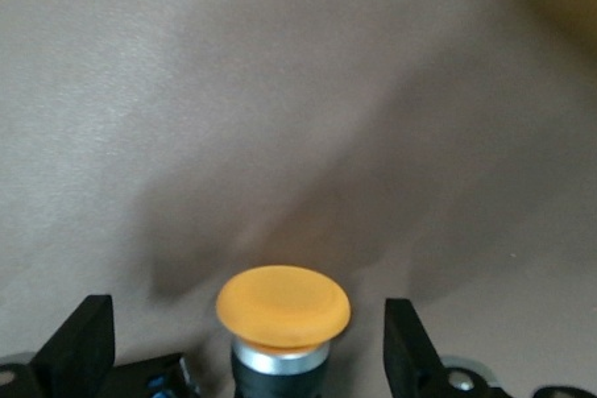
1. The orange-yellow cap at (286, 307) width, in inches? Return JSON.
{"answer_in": 1.5}
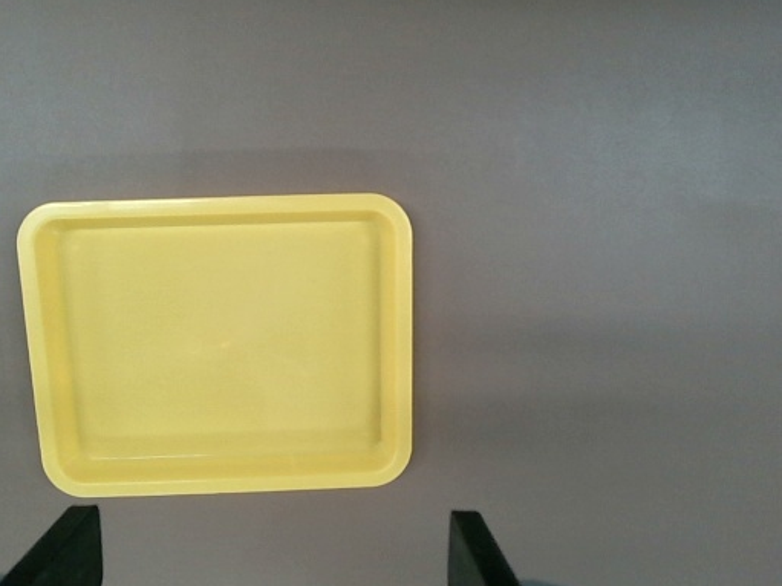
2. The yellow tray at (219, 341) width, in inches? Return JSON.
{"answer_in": 13.1}
